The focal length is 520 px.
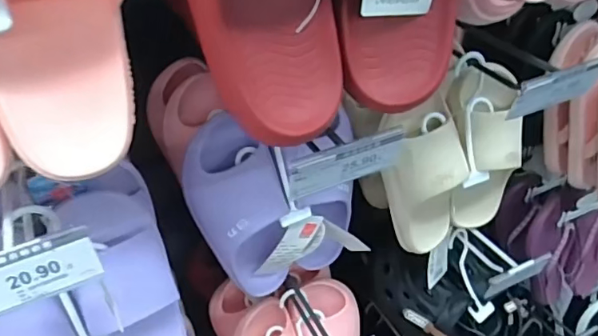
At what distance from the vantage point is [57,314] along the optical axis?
1.566 ft

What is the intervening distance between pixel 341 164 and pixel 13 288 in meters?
0.247

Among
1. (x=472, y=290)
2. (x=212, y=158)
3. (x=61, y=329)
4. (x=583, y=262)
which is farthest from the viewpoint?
(x=583, y=262)

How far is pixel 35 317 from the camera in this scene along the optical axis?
47.2cm

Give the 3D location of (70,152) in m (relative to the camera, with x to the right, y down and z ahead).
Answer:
(-0.148, -0.010, 0.337)

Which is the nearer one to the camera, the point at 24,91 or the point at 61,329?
the point at 24,91

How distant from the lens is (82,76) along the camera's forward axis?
0.331 metres

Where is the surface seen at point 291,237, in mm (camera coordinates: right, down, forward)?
(-9, 86, 640)

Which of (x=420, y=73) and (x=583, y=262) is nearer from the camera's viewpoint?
(x=420, y=73)

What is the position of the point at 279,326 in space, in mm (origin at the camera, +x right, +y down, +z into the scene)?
(-30, 240, 789)

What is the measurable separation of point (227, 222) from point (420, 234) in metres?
0.270

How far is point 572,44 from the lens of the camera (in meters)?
0.710

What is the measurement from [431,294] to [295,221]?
1.102 ft

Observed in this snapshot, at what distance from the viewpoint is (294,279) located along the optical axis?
2.837 ft

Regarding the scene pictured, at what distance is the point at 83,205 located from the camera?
0.495 m

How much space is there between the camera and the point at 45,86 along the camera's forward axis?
1.061 feet

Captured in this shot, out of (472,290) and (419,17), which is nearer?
(419,17)

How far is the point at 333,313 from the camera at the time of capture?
79.8 centimetres

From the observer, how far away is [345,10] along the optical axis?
0.363 m

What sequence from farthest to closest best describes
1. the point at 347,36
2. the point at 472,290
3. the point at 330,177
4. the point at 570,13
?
the point at 472,290 → the point at 570,13 → the point at 330,177 → the point at 347,36

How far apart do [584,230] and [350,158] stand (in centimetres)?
72.7

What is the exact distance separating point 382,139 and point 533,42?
46.4 cm

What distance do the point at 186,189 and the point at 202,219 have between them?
0.132ft
